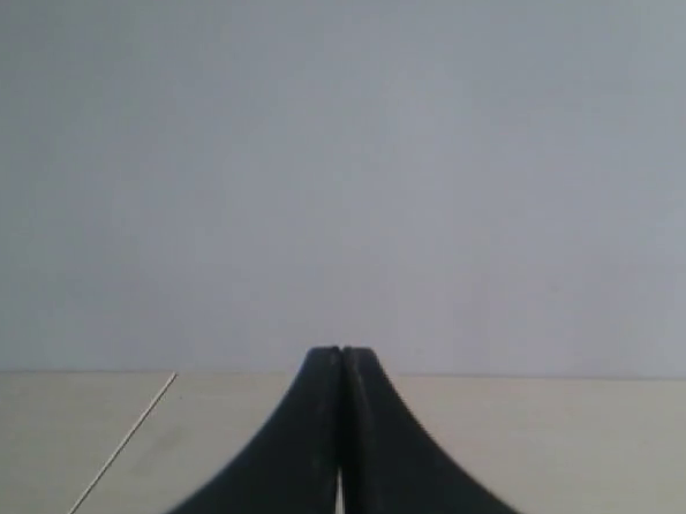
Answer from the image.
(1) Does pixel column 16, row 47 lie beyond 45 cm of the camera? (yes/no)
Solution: yes
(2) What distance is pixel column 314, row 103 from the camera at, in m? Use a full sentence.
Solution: The camera sees pixel column 314, row 103 at a depth of 0.642 m.
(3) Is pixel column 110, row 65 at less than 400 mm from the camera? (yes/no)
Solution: no
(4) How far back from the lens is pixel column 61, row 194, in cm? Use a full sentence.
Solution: The camera is separated from pixel column 61, row 194 by 72.9 cm.
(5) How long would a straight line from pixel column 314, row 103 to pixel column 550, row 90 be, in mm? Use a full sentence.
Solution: The actual distance between pixel column 314, row 103 and pixel column 550, row 90 is close to 258 mm.
